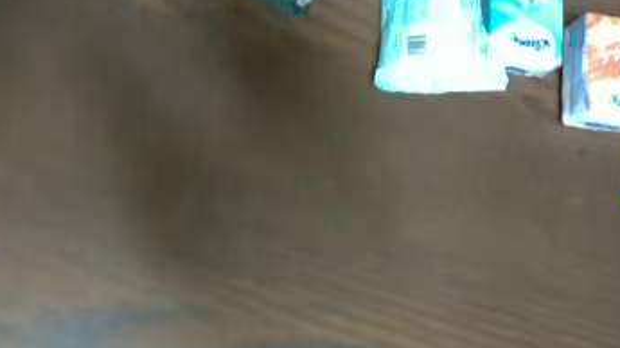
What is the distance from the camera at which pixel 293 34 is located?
1.313 feet

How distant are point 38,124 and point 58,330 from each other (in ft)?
0.41

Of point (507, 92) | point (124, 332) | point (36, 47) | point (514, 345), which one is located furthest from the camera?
point (507, 92)

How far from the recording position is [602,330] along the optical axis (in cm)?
40.9

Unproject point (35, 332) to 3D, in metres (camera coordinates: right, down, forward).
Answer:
(-0.158, 0.091, 0.310)

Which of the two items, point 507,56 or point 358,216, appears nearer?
point 358,216

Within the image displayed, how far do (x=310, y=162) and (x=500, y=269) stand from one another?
0.14 meters

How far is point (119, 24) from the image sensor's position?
1.211ft

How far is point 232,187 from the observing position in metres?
0.36

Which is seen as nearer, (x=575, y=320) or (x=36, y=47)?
(x=36, y=47)

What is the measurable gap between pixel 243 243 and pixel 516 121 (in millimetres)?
209

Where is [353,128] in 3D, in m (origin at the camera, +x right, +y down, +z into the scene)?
(0.026, -0.029, 0.396)

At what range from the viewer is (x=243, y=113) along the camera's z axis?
1.238ft

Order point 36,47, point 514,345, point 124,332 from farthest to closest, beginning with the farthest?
point 514,345 → point 36,47 → point 124,332

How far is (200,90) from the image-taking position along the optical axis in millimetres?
373

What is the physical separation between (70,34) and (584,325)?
0.38 m

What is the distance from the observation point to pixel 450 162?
1.340 ft

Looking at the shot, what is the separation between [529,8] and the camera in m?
0.42

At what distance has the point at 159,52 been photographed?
0.37 m

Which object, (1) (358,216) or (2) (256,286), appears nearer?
(2) (256,286)

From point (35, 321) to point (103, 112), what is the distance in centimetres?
13.4

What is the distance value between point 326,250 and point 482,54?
0.16 m

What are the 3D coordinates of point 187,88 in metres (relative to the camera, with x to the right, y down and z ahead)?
(-0.079, -0.054, 0.371)
